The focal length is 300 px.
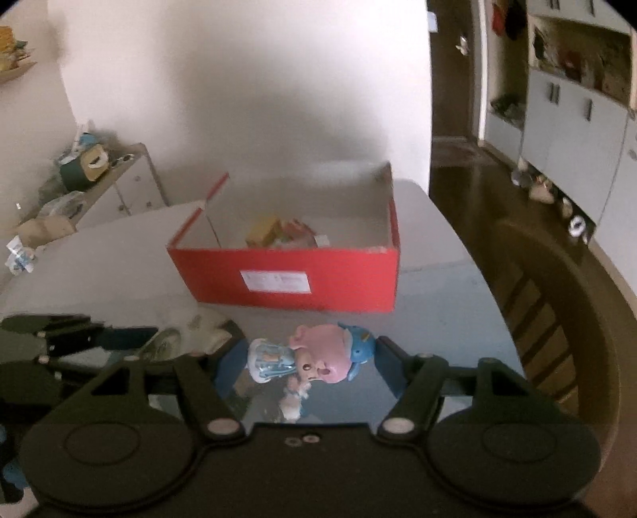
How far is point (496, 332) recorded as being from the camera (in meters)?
0.298

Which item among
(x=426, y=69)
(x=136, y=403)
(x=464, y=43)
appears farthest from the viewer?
(x=464, y=43)

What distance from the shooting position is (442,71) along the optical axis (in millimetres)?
2050

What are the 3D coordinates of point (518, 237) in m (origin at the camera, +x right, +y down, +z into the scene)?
(0.333, -0.055, 0.395)

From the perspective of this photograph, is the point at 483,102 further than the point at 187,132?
Yes

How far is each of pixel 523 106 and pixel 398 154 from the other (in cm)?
172.5

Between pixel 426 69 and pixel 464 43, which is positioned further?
pixel 464 43

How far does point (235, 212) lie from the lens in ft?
1.648

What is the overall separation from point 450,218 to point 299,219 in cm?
145.4

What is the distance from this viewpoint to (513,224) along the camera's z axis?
40.2cm

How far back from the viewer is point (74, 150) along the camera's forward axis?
82.0 cm

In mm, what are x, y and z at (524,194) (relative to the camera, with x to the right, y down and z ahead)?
(1589, -576, 1756)

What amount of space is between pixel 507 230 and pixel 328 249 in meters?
0.338

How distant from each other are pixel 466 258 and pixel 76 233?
0.971 meters

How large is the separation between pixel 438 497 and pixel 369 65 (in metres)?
1.224

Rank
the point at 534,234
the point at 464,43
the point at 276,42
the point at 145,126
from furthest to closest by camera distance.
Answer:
1. the point at 464,43
2. the point at 145,126
3. the point at 276,42
4. the point at 534,234

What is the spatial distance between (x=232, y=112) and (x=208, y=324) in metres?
0.992

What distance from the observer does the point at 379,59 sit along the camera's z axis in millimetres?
901

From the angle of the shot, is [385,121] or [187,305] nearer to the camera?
[187,305]

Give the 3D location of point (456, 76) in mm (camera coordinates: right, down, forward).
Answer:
(1327, -1807, 2071)

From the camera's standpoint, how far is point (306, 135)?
44.46 inches

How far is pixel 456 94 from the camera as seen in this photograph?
2.198m

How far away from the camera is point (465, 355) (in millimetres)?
288
